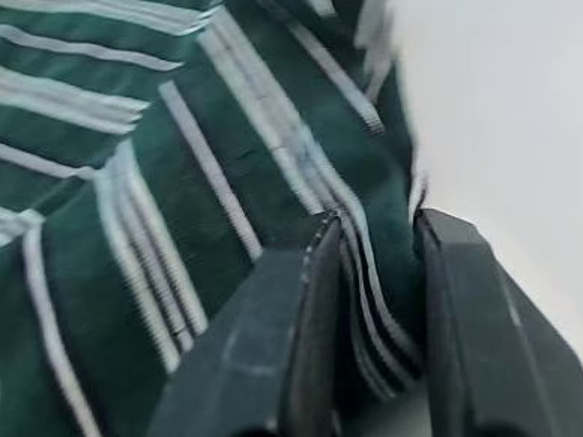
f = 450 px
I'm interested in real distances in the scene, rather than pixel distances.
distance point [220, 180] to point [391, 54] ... 6 centimeters
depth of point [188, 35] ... 14 centimeters
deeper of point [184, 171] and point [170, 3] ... point [170, 3]
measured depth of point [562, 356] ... 6 centimeters
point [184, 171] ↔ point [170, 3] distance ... 8 centimeters
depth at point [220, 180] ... 11 centimeters
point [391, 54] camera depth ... 12 centimeters
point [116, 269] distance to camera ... 10 centimeters
